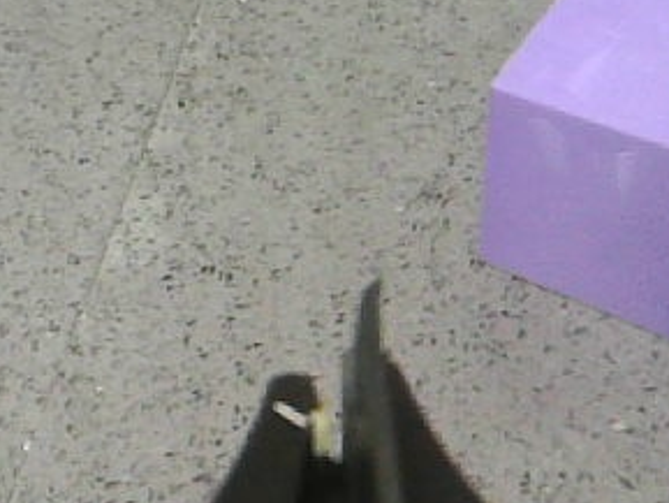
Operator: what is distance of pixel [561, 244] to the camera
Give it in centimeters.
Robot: Pixel [561, 244] sits about 27.2cm away.
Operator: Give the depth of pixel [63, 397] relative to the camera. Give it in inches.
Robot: Maybe 10.7in.
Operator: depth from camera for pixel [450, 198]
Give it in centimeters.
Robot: Roughly 30.9cm from the viewpoint.
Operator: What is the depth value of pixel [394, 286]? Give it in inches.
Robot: Somewhere near 11.4in.
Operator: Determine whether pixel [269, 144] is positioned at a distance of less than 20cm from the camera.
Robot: Nope
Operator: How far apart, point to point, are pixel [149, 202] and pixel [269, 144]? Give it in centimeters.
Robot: Estimated: 3.9cm.
